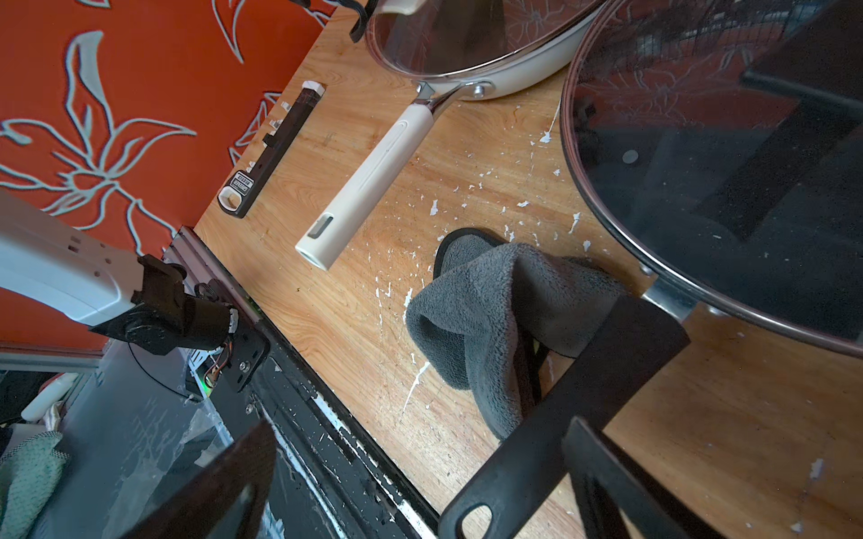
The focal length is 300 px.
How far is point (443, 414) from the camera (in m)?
0.282
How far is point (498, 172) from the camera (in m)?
0.342
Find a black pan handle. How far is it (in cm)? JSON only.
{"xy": [560, 411], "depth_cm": 15.6}
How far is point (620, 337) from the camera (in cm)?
16.1
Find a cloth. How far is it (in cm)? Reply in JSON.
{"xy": [491, 308], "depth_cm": 18.1}
